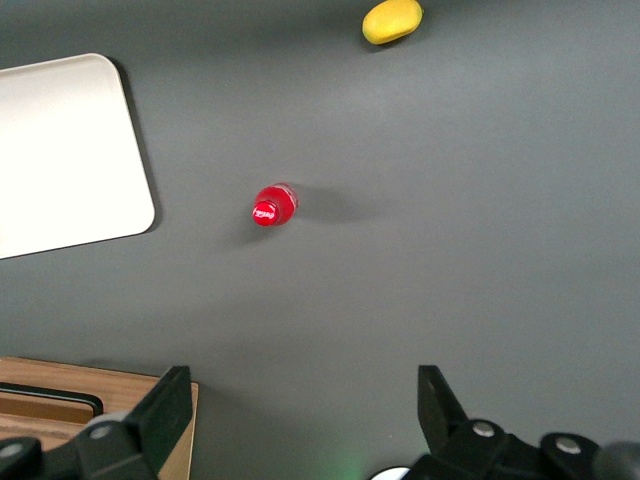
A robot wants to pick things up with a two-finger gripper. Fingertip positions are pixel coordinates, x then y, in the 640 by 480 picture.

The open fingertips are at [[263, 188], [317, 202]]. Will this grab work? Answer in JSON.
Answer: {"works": false, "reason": "slips"}

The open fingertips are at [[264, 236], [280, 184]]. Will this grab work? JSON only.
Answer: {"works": true}

